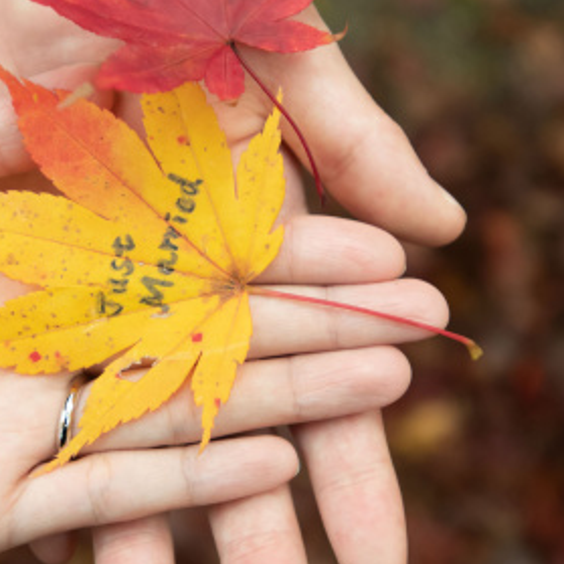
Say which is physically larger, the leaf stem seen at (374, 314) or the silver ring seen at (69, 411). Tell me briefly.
The leaf stem, in real size.

